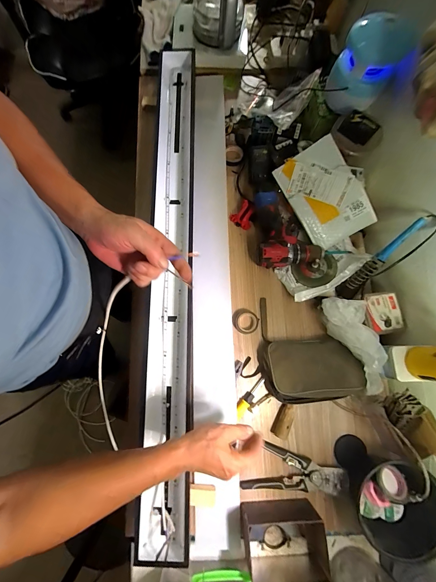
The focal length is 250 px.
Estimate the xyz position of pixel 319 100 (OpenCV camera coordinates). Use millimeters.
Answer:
(246, -473, 660)

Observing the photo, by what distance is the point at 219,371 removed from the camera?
58.6 centimetres

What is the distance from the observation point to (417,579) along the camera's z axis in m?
0.484

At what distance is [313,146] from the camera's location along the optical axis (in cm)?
60.6

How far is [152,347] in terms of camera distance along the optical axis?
55.4 centimetres

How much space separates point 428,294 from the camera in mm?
541

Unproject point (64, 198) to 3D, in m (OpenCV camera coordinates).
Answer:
(-0.203, -0.120, 0.313)

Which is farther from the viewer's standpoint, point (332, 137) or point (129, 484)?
point (332, 137)

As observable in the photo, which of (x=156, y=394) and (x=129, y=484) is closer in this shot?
(x=129, y=484)

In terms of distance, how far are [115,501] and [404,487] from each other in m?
0.550

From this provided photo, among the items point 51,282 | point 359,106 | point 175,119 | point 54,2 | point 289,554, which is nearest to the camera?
point 51,282

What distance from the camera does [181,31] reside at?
2.370 feet

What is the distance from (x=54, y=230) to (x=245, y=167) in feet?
1.797

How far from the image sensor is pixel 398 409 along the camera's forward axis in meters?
0.499

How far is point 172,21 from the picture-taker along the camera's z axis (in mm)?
728

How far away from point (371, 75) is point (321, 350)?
608 mm

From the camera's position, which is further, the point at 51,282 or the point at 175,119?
the point at 175,119

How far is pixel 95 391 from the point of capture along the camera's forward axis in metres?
1.179

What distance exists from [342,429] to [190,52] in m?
1.035

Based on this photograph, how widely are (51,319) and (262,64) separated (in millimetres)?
918

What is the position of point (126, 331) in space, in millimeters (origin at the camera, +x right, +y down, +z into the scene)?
(-452, 199, 1182)

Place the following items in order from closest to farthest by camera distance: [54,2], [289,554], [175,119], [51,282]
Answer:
[51,282]
[289,554]
[175,119]
[54,2]

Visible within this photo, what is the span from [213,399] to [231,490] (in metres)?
0.188
